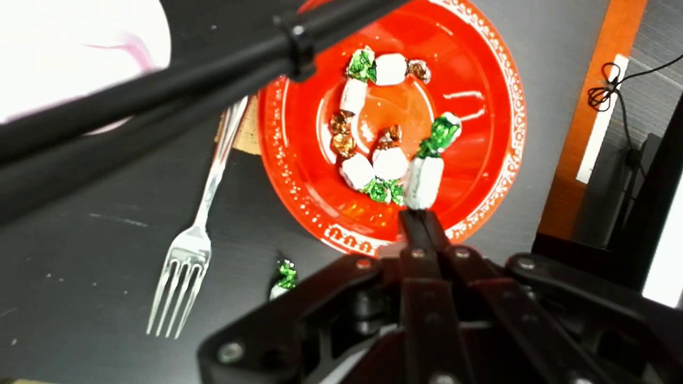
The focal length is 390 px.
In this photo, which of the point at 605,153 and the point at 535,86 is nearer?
the point at 535,86

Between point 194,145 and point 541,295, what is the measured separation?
8.62 inches

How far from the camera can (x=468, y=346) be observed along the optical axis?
89mm

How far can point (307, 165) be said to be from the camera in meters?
0.248

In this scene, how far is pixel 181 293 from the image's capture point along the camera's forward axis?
0.868 feet

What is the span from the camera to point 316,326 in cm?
10.0

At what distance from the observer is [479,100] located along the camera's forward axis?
0.279 metres

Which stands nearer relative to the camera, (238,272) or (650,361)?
(650,361)

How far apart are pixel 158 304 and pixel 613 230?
1497 millimetres

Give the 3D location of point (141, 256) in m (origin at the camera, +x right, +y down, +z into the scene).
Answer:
(-0.132, 0.042, 0.255)

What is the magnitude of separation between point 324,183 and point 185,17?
13.6 cm

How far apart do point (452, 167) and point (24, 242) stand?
0.932 ft

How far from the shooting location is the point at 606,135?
1312 mm

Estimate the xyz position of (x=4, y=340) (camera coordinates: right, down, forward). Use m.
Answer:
(-0.208, 0.090, 0.240)

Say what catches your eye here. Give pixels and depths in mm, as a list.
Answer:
- fork [189,246]: 262 mm

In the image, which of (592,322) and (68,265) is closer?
(592,322)

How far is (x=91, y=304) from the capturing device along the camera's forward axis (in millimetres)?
251

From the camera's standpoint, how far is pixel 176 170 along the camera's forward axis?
10.01 inches
